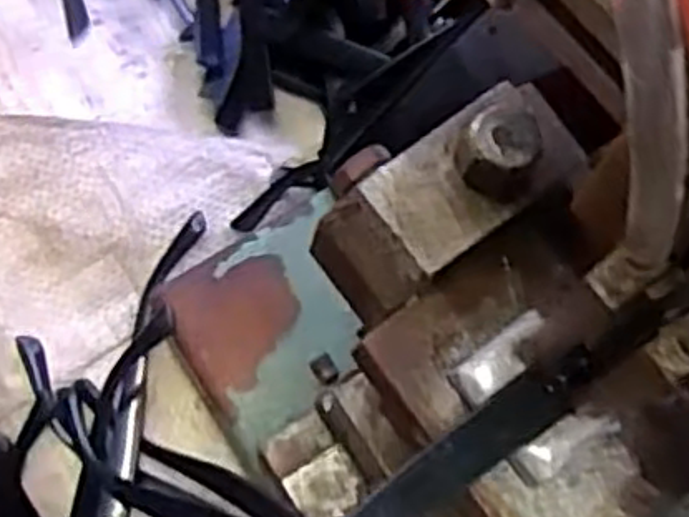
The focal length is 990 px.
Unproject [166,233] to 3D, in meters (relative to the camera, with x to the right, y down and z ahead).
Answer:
(-0.083, -0.012, 0.462)

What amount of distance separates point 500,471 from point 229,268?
0.200m

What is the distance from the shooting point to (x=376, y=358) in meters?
0.260

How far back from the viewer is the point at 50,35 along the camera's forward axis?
517 mm

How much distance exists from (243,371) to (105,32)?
21.5 centimetres

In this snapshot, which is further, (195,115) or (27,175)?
(195,115)

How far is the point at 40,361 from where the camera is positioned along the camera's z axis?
435 mm

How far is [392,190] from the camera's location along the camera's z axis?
266 mm

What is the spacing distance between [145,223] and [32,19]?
0.148 metres

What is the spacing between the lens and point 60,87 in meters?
0.505

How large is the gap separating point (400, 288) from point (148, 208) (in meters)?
0.227

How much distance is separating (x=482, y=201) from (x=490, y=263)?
0.019m

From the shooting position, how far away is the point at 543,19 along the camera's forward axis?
0.211m

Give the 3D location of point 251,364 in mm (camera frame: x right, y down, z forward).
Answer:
(-38, 42, 414)

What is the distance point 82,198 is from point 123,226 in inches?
0.92

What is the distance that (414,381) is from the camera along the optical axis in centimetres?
25.9

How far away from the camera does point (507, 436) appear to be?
0.246 meters

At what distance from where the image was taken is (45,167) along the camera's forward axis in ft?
1.494

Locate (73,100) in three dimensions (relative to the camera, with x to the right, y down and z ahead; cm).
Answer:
(-14.0, -8.2, 50.2)
